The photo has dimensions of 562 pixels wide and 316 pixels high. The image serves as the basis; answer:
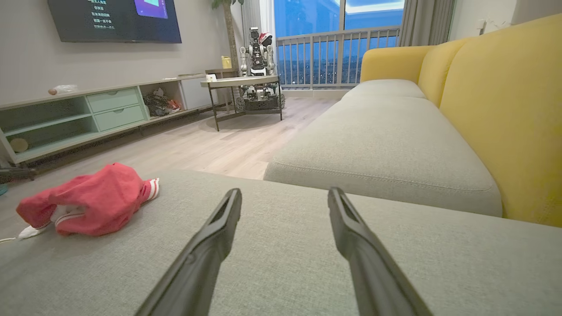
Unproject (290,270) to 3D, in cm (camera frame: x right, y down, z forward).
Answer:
(1.0, 11.4, 21.9)

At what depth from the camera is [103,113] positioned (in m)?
1.684

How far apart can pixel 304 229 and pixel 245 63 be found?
2.644 m

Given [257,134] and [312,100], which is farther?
[312,100]

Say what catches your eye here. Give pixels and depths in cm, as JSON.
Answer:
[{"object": "yellow backrest", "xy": [505, 109], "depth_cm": 48.6}]

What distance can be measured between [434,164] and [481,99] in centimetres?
34.3

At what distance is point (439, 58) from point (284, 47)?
254.0 centimetres

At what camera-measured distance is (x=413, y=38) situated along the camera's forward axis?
97.21 inches

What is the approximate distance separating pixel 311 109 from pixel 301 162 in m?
2.124

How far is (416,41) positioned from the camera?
2.465m

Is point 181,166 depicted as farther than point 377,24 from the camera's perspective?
No

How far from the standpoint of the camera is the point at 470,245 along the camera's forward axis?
23.7 centimetres

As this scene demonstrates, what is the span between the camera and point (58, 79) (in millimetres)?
1548

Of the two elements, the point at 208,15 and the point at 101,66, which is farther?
the point at 208,15

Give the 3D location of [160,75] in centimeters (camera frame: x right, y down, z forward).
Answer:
(-128.5, -87.8, 228.4)

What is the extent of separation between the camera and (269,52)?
2591 millimetres

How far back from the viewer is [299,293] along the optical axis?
0.643ft

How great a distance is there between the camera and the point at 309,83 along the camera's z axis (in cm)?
340.7
